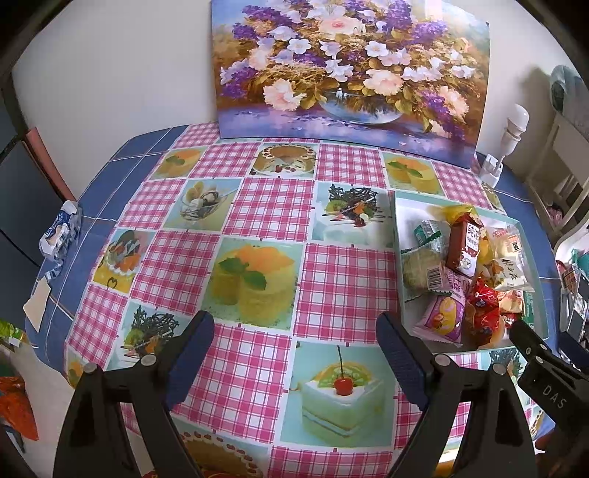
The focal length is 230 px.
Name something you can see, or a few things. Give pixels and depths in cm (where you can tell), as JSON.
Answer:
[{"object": "flower painting", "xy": [350, 70], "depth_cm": 31.8}, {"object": "crumpled blue wrapper", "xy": [61, 235]}]

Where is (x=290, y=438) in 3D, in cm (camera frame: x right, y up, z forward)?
(-0.3, -19.0, 17.2)

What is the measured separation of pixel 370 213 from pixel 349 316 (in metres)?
0.161

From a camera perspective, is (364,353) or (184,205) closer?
(364,353)

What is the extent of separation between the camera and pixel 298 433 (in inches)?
6.92

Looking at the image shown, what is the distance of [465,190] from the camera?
0.349m

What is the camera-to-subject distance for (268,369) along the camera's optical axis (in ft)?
0.714

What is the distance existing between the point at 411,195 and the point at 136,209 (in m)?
0.500

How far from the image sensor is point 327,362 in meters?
0.220

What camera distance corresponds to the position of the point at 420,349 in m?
0.075

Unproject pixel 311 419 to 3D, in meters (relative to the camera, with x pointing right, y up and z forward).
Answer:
(0.018, -0.170, 0.184)

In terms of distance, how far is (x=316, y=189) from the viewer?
13.94 inches

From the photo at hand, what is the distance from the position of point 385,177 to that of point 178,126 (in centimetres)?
60.8

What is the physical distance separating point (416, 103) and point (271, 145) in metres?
0.320

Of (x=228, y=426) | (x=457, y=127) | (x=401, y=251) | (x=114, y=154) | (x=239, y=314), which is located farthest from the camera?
(x=114, y=154)

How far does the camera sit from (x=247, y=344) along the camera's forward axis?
23.4cm

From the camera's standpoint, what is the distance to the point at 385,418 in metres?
0.175
